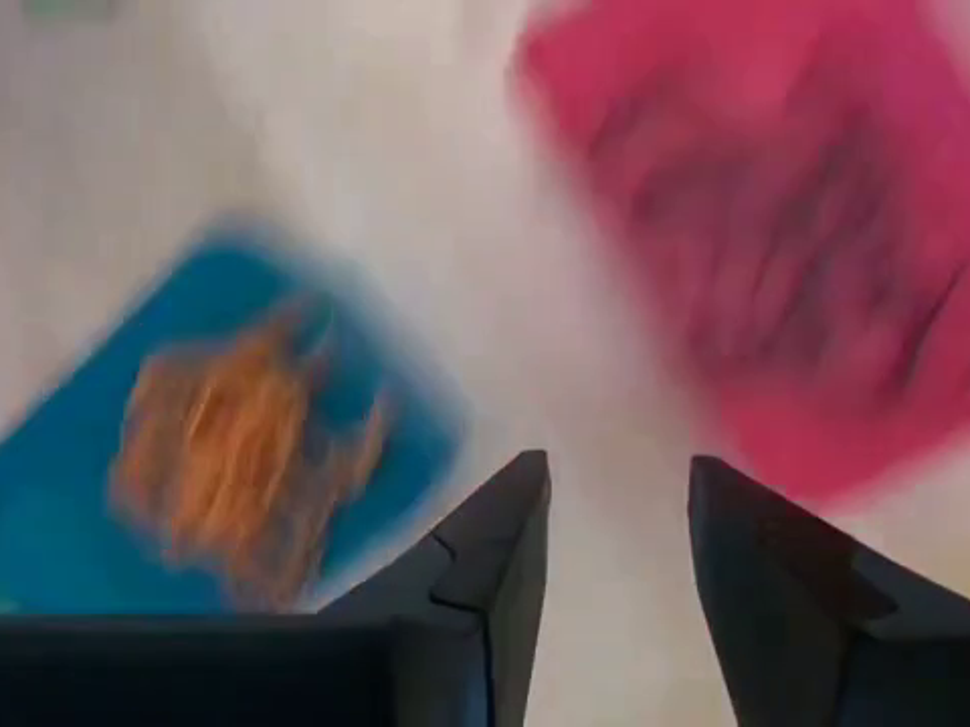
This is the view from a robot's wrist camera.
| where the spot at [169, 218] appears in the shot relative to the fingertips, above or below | above |
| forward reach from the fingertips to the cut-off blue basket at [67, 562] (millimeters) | 144 |
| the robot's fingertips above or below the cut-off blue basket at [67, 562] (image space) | above |
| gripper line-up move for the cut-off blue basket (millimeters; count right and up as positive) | (-231, -128) |
